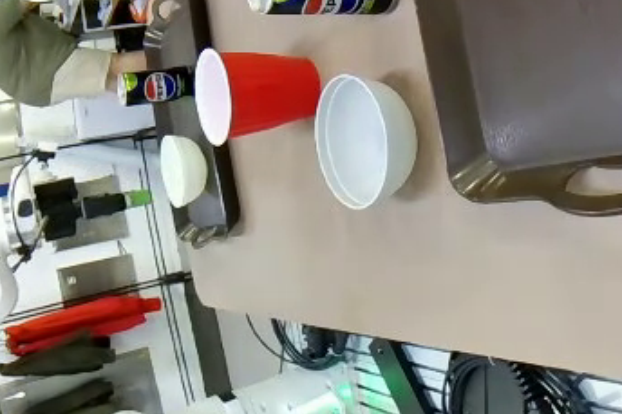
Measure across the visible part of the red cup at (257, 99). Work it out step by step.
Real size ≈ 7.6 cm
Opposite edges: (257, 55), (257, 131)
Size in the image = 131 - 55 = 76 px
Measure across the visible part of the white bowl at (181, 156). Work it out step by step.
Real size ≈ 10.1 cm
Opposite edges: (183, 138), (183, 205)
Size in the image = 205 - 138 = 67 px
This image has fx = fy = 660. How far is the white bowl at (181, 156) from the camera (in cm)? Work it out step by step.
Distance = focal length × real size / size in the image = 660 × 10.1 / 67 = 99.5 cm
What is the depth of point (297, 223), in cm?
76.6
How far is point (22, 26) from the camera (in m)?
2.669
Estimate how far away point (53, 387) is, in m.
3.830
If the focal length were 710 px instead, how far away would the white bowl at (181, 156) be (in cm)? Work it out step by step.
Distance = focal length × real size / size in the image = 710 × 10.1 / 67 = 107.0 cm
